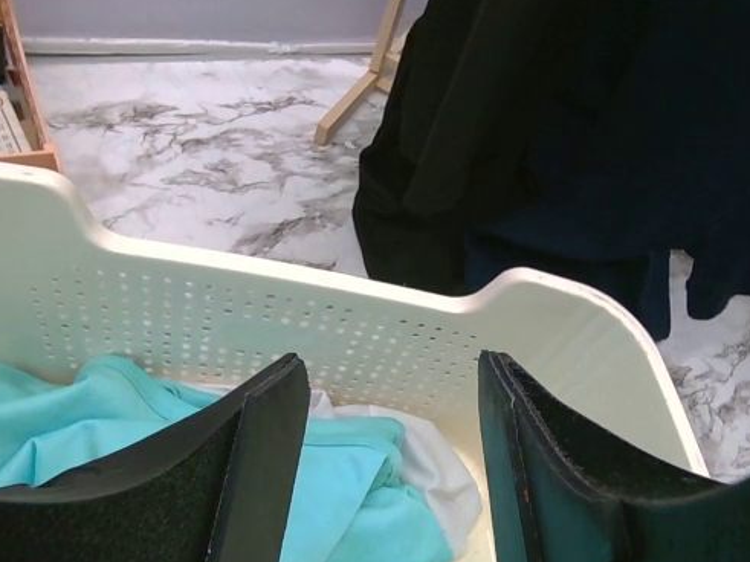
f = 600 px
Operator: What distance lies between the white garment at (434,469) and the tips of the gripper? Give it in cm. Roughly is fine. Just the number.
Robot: 25
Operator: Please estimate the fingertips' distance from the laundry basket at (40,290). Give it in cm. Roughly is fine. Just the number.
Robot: 22
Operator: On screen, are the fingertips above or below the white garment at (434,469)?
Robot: above
